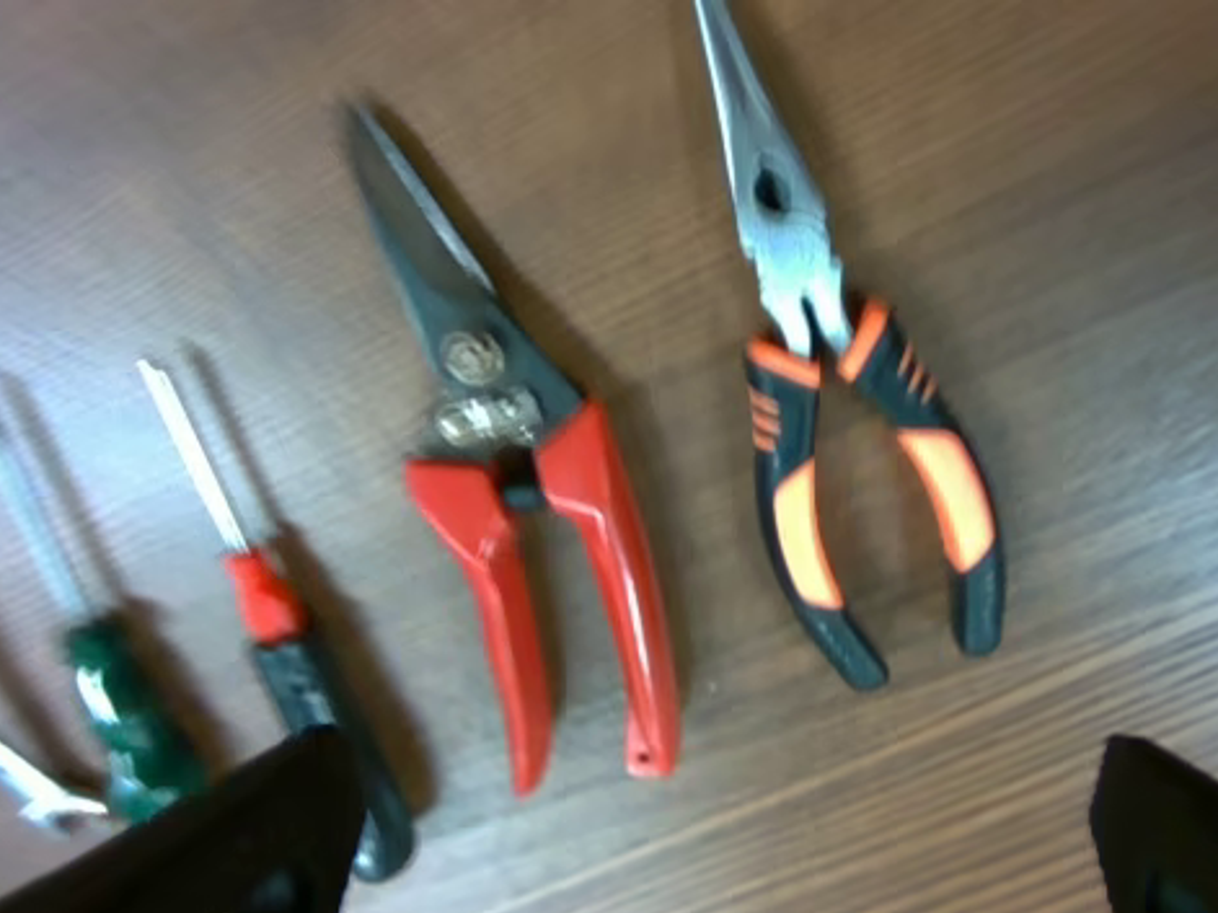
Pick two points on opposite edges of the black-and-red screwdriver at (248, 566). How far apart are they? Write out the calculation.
Real span ≈ 14.8 cm
Edges: (148, 359), (397, 871)
Span in the image = √((397 - 148)² + (871 - 359)²) = 569 px
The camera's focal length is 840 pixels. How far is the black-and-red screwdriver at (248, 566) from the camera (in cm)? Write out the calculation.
Depth = focal length · real span / span in the image = 840 · 14.8 / 569 = 21.8 cm
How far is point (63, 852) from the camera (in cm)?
24.4
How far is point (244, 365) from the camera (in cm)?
20.2
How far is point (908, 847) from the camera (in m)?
0.243
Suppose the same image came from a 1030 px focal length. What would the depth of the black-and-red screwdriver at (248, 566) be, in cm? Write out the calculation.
Depth = focal length · real span / span in the image = 1030 · 14.8 / 569 = 26.8 cm
